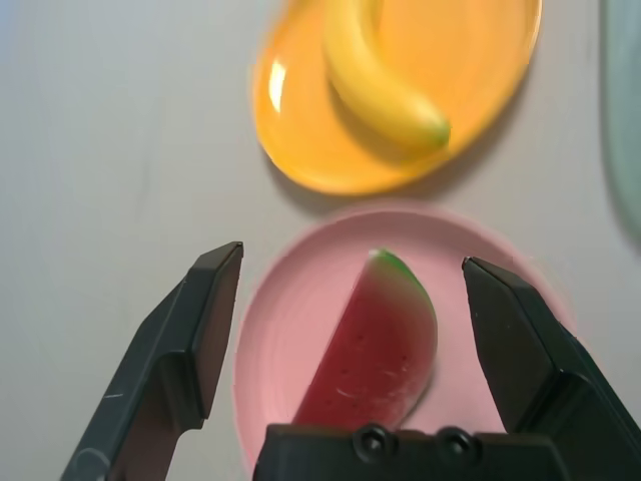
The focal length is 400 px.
* **the spot at (129, 360) depth:** 7.6 centimetres
* **the spot at (286, 386) z distance from camera:** 25.1 centimetres
* **the spot at (448, 436) distance from viewpoint:** 6.0 centimetres
* **Distance (the spot at (286, 386), the spot at (624, 86)):** 23.8 centimetres
* **camera-to-spot at (508, 168) distance:** 20.1 centimetres
* **the spot at (564, 62) depth value:** 19.5 centimetres
